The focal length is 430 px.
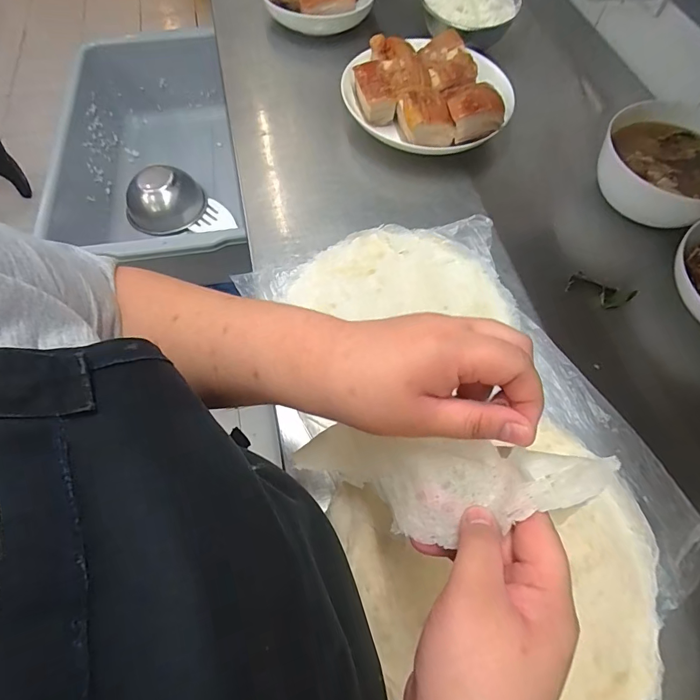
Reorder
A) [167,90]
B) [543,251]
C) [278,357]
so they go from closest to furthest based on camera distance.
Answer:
[278,357] → [543,251] → [167,90]

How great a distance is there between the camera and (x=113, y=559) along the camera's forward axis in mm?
157

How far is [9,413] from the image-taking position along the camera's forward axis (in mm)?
154

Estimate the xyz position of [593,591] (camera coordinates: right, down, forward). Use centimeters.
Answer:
(19.9, 19.7, 34.9)

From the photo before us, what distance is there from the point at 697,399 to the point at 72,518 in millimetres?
601

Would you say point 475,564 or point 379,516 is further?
point 379,516

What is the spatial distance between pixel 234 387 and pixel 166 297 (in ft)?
0.278

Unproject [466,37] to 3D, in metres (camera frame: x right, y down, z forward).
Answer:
(0.188, -0.503, 0.691)

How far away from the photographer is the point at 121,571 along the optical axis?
158 mm

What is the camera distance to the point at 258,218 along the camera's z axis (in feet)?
1.970

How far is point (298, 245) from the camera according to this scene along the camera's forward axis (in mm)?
569

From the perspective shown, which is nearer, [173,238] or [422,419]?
[422,419]

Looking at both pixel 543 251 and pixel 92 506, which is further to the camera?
pixel 543 251

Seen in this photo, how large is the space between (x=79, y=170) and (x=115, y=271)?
67.0cm

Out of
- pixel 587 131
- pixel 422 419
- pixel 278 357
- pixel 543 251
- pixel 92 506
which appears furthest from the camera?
pixel 587 131

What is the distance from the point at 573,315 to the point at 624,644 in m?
0.358

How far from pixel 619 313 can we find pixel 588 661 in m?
0.373

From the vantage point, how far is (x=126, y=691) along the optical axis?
0.143m

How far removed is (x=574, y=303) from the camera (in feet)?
1.814

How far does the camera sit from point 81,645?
5.52 inches

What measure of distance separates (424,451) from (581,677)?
24.0 centimetres

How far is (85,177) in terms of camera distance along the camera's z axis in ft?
2.732

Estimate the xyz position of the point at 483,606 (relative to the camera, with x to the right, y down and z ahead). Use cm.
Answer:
(5.7, 10.9, 18.3)
